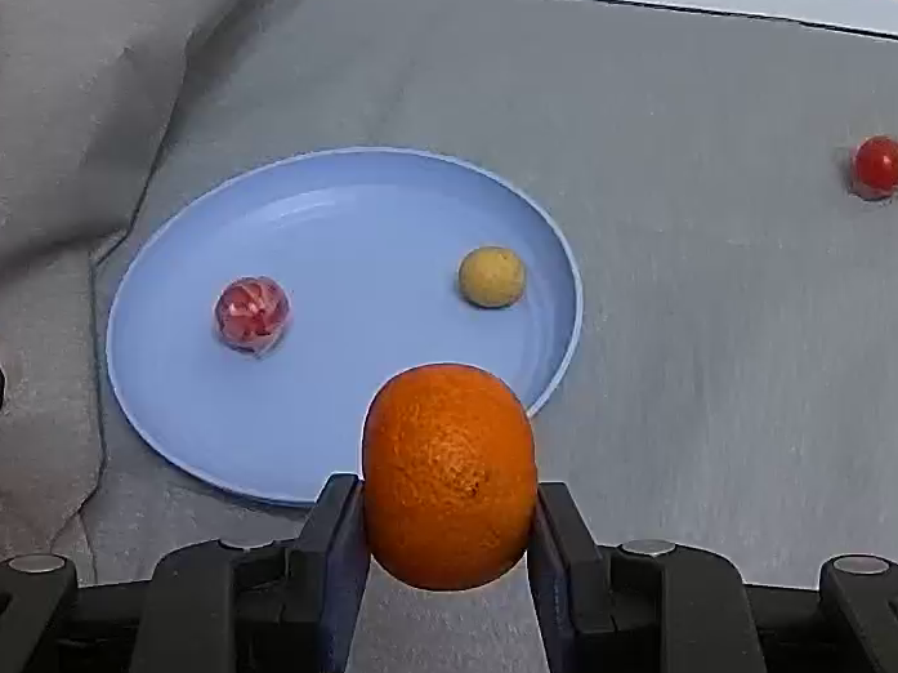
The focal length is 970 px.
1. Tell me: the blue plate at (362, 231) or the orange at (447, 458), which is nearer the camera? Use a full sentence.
The blue plate at (362, 231) and the orange at (447, 458) differ in depth, and the closer of them is the orange.
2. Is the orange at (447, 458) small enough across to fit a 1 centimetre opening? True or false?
false
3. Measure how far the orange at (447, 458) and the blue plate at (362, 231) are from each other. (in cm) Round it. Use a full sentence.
Taking depth into account, the orange at (447, 458) and the blue plate at (362, 231) are 33 centimetres apart.
